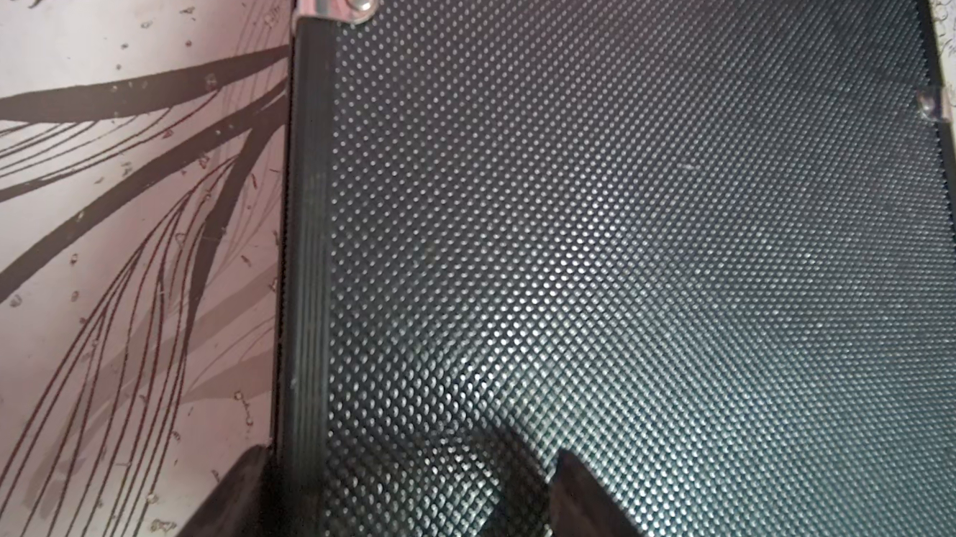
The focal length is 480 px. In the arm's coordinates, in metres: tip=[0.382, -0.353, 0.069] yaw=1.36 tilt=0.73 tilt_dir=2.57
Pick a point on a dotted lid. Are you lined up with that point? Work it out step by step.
Dotted lid: pixel (606, 156)
Where the gripper would land if lowered vertically: (413, 476)
Error right in the picture ≈ 0.045 m
Error up in the picture ≈ 0.063 m
Picture right, in the arm's axes = (cos(yaw), sin(yaw)) = (cos(1.36), sin(1.36)) = (0.209, 0.978)
Picture up, in the arm's axes = (-sin(yaw), cos(yaw)) = (-0.978, 0.209)
Move = error right · picture right + error up · picture up = 0.045 · (0.209, 0.978) + 0.063 · (-0.978, 0.209) = (-0.052, 0.057) m
New position = tip + move = (0.382, -0.353) + (-0.052, 0.057) = (0.330, -0.296) m
Length of the move = √((-0.052)² + 0.057²) = 0.077 m
Lined up (within 0.02 m)? 0.077 ≥ 0.02, so no
